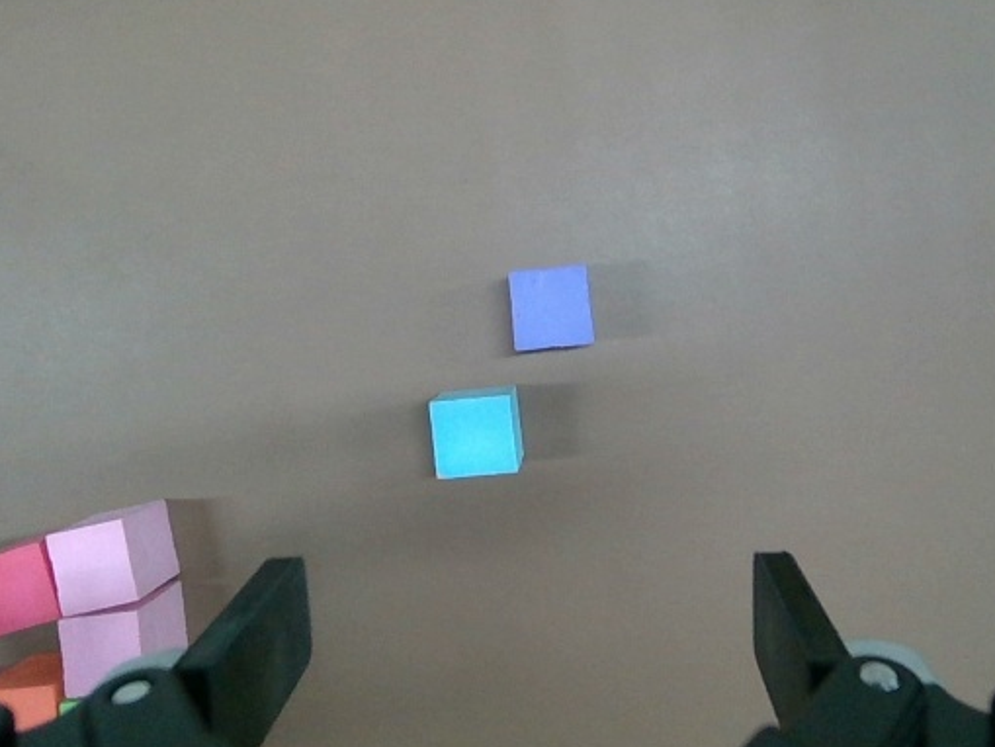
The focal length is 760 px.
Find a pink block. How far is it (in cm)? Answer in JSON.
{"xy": [116, 556], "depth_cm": 56.0}
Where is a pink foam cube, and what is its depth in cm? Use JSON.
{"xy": [12, 591], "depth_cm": 56.1}
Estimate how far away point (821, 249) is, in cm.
61.9
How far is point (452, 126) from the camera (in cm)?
62.1
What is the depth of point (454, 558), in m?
0.62
